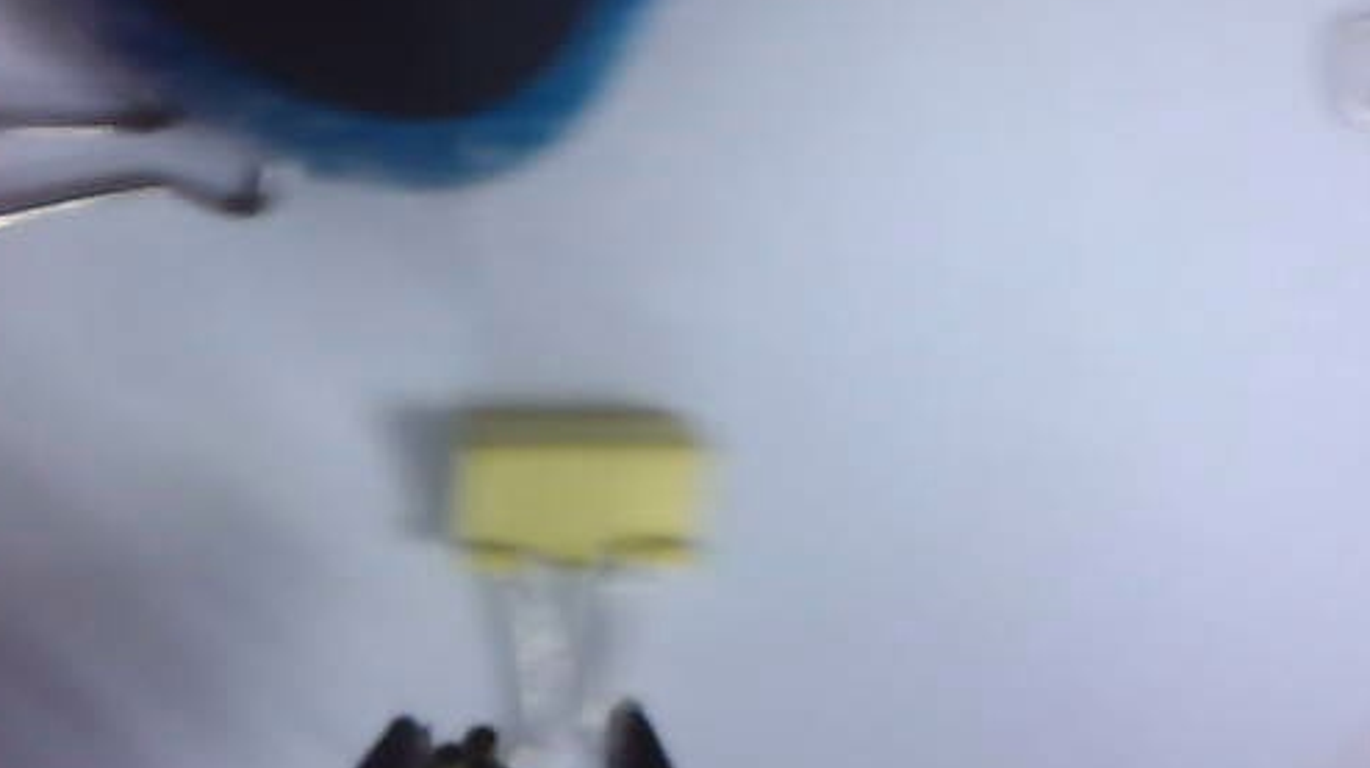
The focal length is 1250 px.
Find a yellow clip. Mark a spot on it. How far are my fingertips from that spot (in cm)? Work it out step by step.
Where the fingertips would meet: pixel (527, 752), depth ≈ 9.5 cm
Yellow clip: pixel (556, 486), depth ≈ 13.0 cm
Forward = object depth - fingertip depth = 13.0 - 9.5 = 3.5 cm
Right of the fingertips ≈ -0.1 cm
Down from the fingertips ≈ -1.3 cm
Distance = sqrt(forward^2 + right^2 + down^2) = sqrt(3.5^2 + (-0.1)^2 + (-1.3)^2) = 3.7 cm
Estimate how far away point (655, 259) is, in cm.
13.4
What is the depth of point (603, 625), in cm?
13.9
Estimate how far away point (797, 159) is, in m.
0.14
